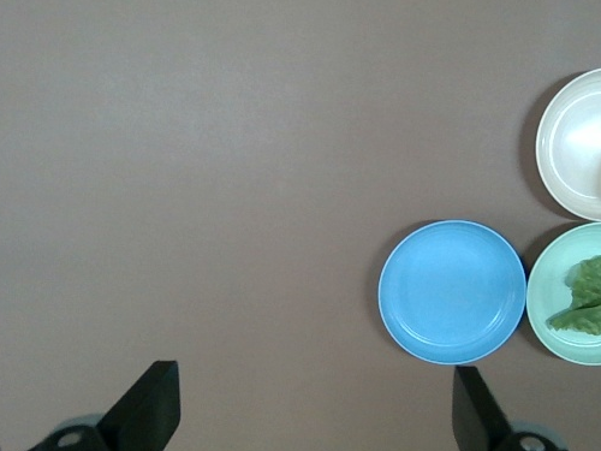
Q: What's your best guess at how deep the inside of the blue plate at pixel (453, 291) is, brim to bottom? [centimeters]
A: 1.5
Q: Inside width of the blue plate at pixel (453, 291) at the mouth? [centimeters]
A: 18.1
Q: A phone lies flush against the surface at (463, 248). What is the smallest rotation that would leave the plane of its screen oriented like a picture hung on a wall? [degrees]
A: 85
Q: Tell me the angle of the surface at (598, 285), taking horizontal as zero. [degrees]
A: 3
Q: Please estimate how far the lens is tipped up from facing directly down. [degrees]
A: 10
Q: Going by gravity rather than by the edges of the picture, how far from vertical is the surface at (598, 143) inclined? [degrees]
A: 90
